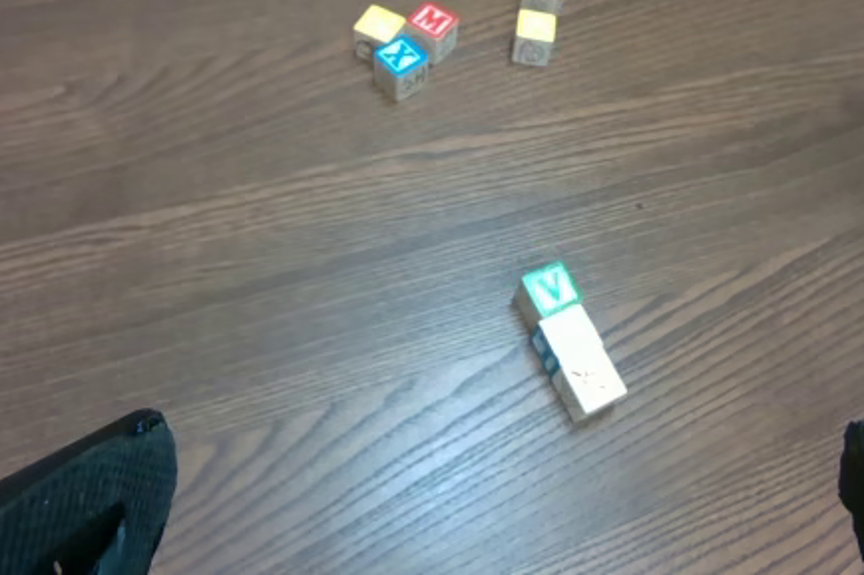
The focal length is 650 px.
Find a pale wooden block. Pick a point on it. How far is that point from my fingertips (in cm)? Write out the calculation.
Where the fingertips would meet: at (496, 447), depth ≈ 9.5 cm
Pale wooden block: at (401, 60), depth ≈ 47.2 cm
Forward = object depth − fingertip depth = 47.2 − 9.5 = 37.7 cm
Right of the fingertips ≈ -7.3 cm
Down from the fingertips ≈ -14.9 cm
Distance = √(forward² + right² + down²) = √(37.7² + (-7.3)² + (-14.9)²) = 41.2 cm
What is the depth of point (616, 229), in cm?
46.5
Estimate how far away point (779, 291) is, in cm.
45.9
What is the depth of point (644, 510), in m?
0.37
